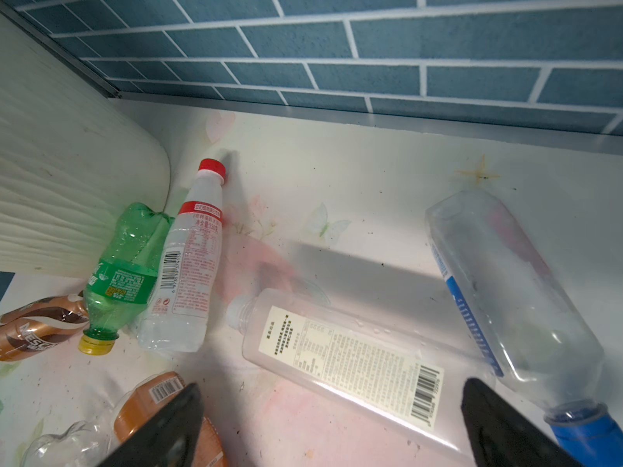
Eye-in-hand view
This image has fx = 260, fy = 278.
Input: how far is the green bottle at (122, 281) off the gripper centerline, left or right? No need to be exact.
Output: Left by 22 cm
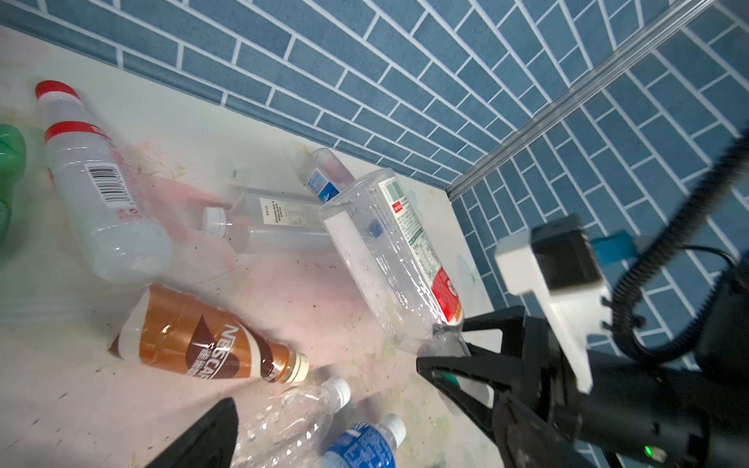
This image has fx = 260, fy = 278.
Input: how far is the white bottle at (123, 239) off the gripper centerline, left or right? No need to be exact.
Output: Left by 20 cm
